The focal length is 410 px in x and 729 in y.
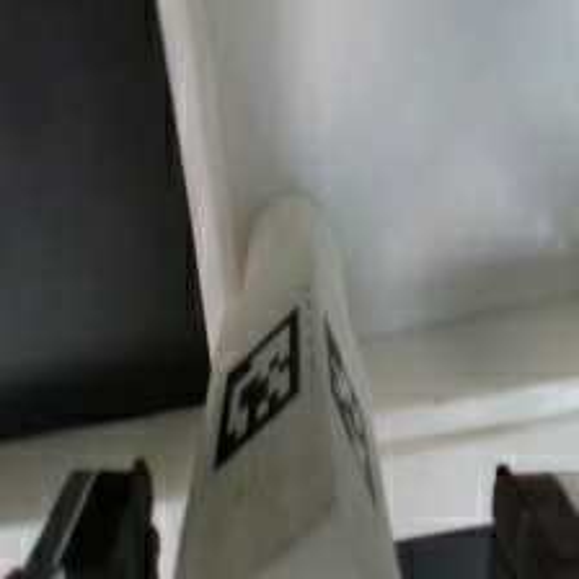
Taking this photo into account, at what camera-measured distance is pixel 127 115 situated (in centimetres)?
13.5

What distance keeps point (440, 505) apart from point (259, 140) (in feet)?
0.307

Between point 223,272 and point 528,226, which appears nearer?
point 223,272

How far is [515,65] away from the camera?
0.130 metres

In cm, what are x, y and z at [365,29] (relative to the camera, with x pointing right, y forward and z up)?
(2.2, 12.7, 4.5)

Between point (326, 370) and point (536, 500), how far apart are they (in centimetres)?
4.0

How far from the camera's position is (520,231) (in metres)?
0.144

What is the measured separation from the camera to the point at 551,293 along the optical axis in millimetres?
150

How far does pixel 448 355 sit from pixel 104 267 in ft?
0.409

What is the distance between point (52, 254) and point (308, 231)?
100mm

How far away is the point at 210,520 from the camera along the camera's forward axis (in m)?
0.072

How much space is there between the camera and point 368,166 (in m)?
0.138

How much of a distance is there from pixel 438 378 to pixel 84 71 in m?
0.130

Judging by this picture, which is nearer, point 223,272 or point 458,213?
point 223,272

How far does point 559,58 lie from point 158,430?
157 millimetres

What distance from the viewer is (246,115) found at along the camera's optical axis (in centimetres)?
13.4

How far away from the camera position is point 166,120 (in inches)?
5.32

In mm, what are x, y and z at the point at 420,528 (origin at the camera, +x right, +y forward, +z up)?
(44, 143, -48)

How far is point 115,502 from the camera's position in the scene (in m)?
0.076

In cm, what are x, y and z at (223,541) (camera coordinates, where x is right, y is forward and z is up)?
(-1.2, 6.7, -2.4)
